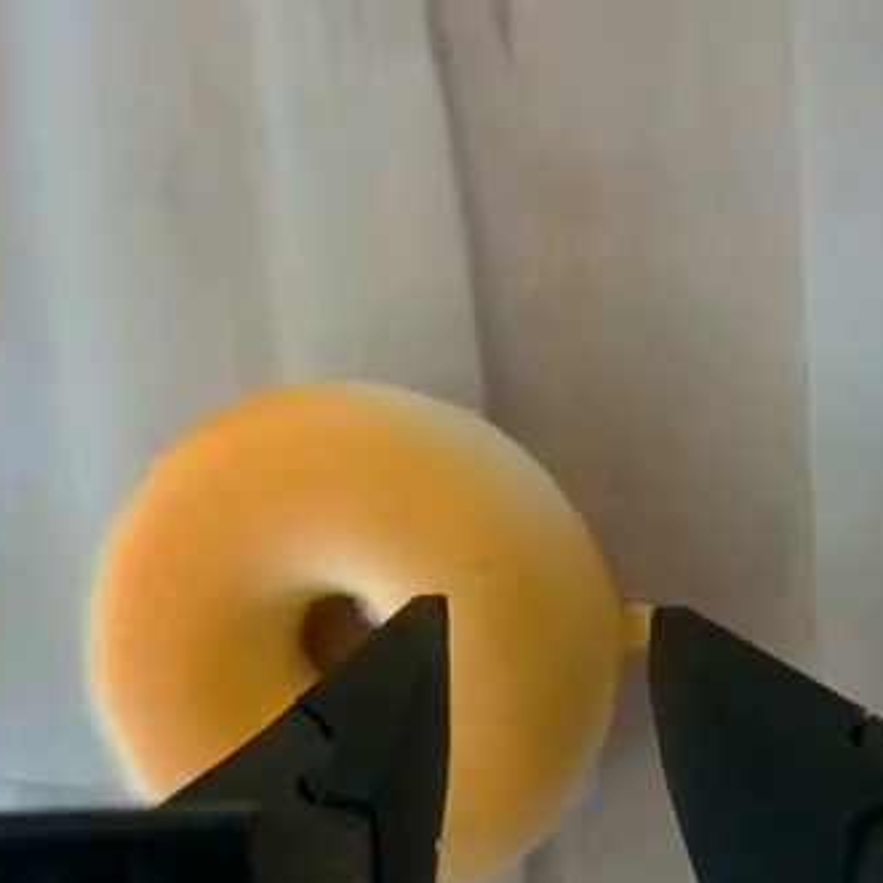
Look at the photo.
Say whether the arm needs to shift left or right to align with the orange donut.
Left.

I'm the arm. In my wrist camera, how far is the orange donut above or below where I'm pointing? (in cm)
Up: 1.3 cm.

Guess how far the orange donut is from the lens. (in cm)
12.2 cm.

